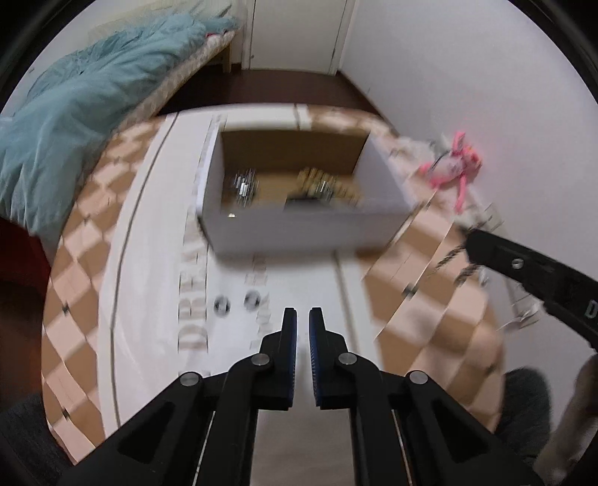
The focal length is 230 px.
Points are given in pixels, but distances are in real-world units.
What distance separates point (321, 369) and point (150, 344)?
0.166 meters

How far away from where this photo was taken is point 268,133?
22.1 centimetres

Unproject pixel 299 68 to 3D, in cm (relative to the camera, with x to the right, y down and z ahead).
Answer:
(-1.4, -182.0, 170.2)

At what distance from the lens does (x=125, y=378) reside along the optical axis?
13.6 centimetres

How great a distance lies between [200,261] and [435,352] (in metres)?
0.251

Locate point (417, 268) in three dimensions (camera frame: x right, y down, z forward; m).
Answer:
(0.133, 0.016, 0.237)

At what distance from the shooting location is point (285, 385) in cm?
6.7

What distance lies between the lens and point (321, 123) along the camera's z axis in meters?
0.360

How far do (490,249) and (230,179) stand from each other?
26.2 cm

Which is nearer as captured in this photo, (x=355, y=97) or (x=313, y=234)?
(x=313, y=234)

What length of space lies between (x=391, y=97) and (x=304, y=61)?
1177 mm

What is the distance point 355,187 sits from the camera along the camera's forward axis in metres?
0.280

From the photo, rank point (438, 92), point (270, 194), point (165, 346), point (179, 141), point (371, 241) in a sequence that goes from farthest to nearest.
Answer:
point (438, 92) → point (179, 141) → point (270, 194) → point (371, 241) → point (165, 346)

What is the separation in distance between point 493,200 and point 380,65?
1206mm

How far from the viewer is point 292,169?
0.270 metres

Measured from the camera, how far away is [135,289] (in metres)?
0.178

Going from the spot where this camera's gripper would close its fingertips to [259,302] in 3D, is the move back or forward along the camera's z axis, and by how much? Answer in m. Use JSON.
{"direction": "forward", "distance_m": 0.064}

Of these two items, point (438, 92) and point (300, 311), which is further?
point (438, 92)

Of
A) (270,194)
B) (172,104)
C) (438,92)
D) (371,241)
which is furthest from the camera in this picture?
(172,104)

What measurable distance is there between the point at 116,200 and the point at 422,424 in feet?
1.140

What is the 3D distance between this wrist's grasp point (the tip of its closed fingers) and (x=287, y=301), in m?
0.070

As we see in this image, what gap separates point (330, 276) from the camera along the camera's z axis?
0.217 metres

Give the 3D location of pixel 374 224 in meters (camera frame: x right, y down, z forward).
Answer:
(0.065, -0.027, 0.195)

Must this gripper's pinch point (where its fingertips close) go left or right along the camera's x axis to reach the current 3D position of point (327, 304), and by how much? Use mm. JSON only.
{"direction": "right", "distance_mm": 25}

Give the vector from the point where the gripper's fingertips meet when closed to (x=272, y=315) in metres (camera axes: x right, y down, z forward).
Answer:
(-0.024, 0.017, 0.061)

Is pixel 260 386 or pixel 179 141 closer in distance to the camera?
pixel 260 386

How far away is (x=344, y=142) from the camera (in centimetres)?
24.6
